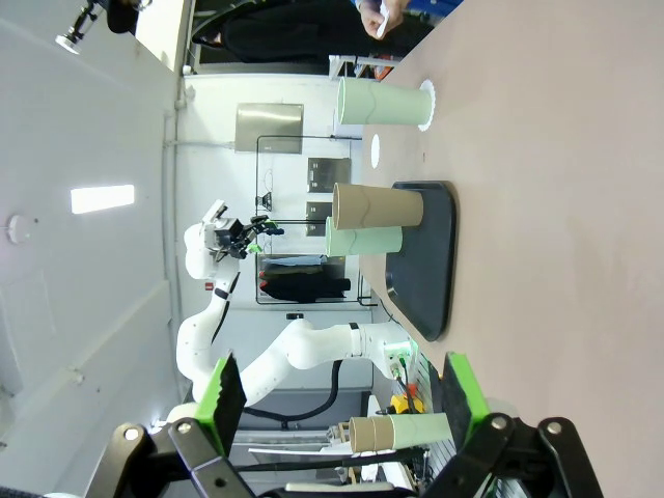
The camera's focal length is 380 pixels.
So how far away from us is point (138, 49) in this picture?
A: 35.8 in
B: 108.4 in
C: 62.3 in
Answer: B: 108.4 in
So how far away from us is point (442, 286) in this picture?
A: 10.8 in
B: 22.1 in
Answer: B: 22.1 in
So how far away from us is point (631, 307) in this picture?
A: 2.1 in
B: 1.0 in
C: 4.2 in
D: 8.7 in
Answer: D: 8.7 in
So how far away from us is point (277, 146) in this picture?
A: 166.6 in
B: 108.9 in
Answer: A: 166.6 in
So how far away from us is point (646, 358) in this picture?
A: 7.8 in
B: 4.3 in
C: 25.7 in
D: 14.2 in
Answer: A: 7.8 in
So how far away from us is point (89, 268) in this picture?
A: 93.3 in
B: 49.7 in
Answer: A: 93.3 in
Depth of point (486, 385) from the viewer?
A: 11.4 in
B: 17.3 in
C: 26.3 in
Answer: B: 17.3 in
Give me the direct distance from point (277, 146) to point (486, 385).
A: 484.2 in
B: 832.1 in
C: 163.9 in
D: 281.8 in
Answer: C: 163.9 in
